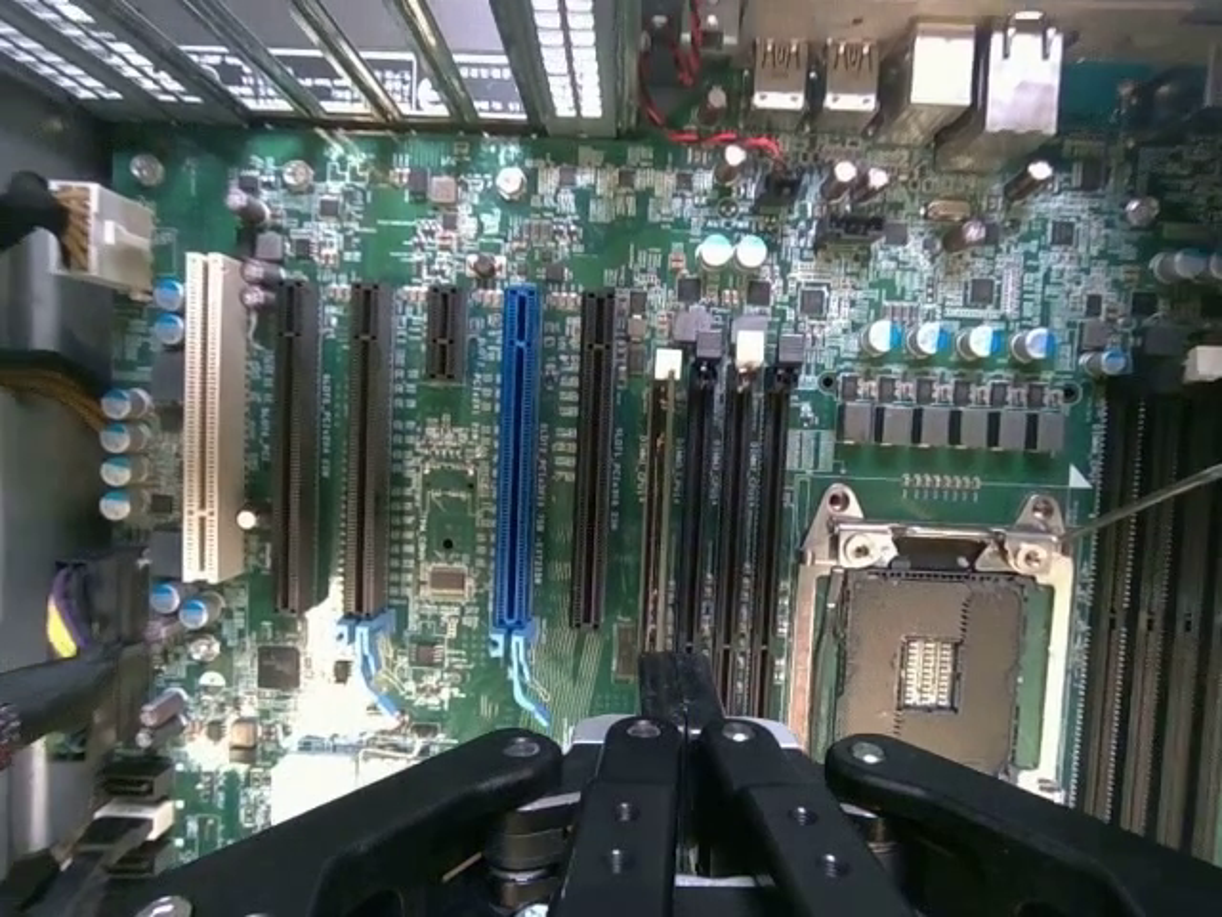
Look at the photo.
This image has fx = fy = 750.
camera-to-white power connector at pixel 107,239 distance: 18.3 cm
